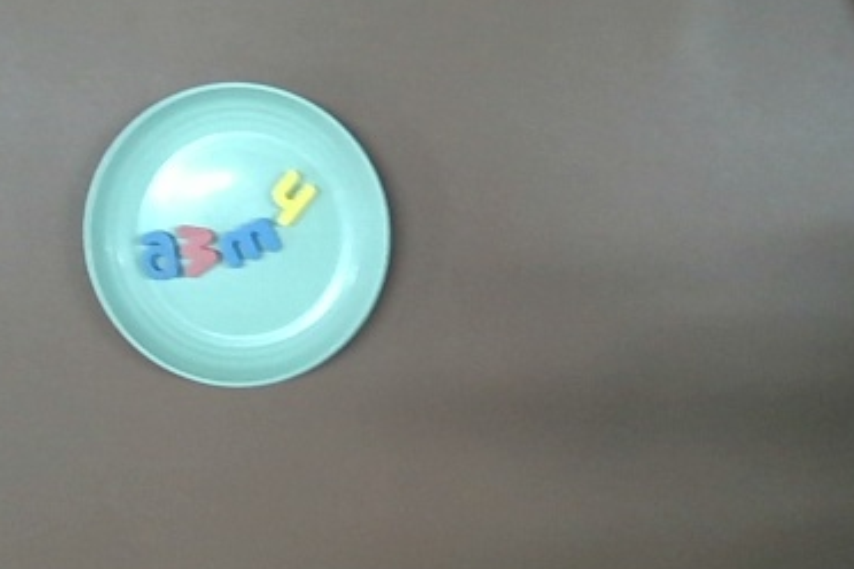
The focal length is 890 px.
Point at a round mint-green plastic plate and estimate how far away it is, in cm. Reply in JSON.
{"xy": [239, 278], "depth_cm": 60.7}
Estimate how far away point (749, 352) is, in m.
0.626
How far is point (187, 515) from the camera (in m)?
0.635
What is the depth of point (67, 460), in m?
0.629
